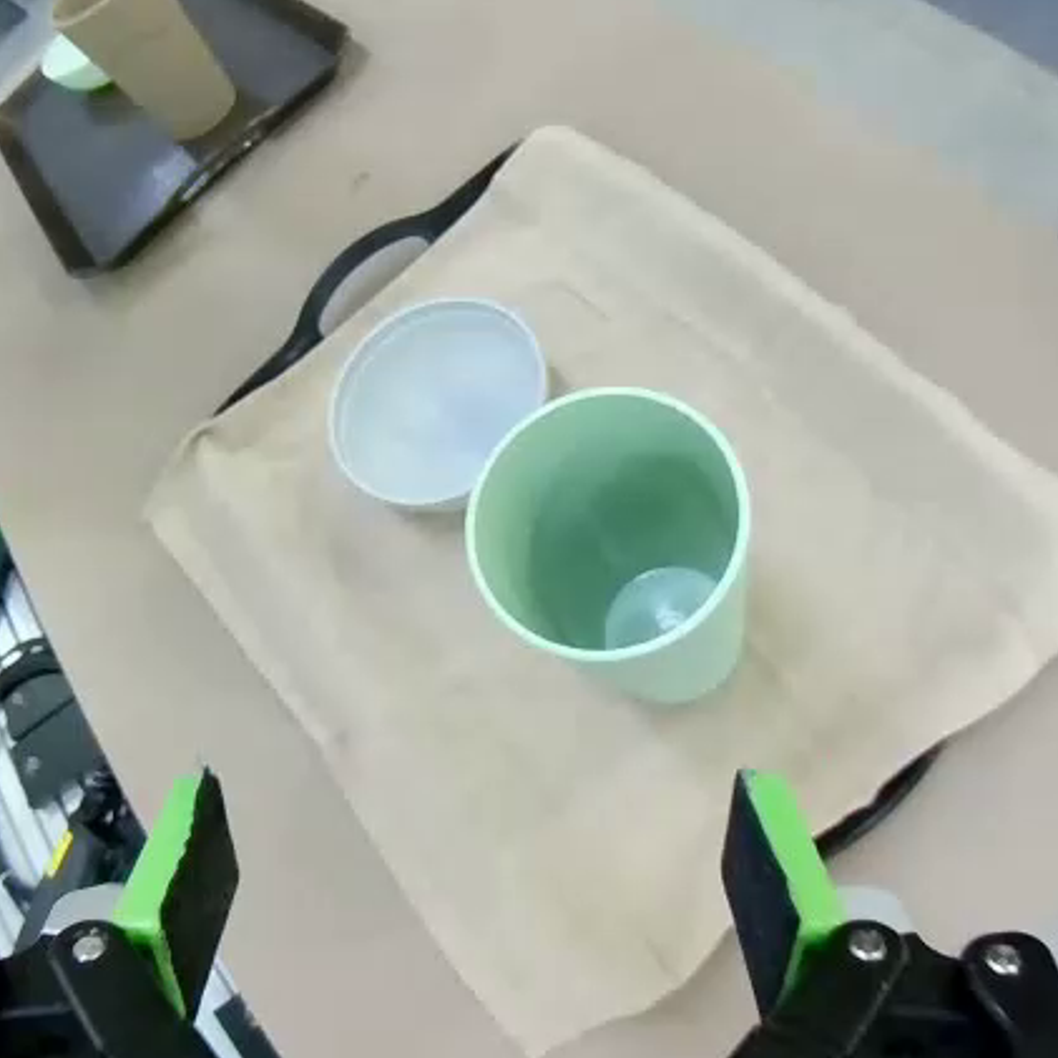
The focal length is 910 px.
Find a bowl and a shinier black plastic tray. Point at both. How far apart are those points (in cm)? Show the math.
Bowl: at (446, 375), depth ≈ 45.3 cm
Shinier black plastic tray: at (99, 174), depth ≈ 65.4 cm
Offset across the image ≈ 35.3 cm
Depth offset = 65.4 - 45.3 = 20.1 cm
Straight-line distance = sqrt(offset across the image^2 + depth offset^2) = sqrt(35.3^2 + 20.1^2) = 40.6 cm
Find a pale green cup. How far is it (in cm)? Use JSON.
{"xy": [609, 518], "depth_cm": 35.7}
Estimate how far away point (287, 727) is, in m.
0.436
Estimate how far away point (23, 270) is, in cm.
64.2
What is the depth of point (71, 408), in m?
0.564
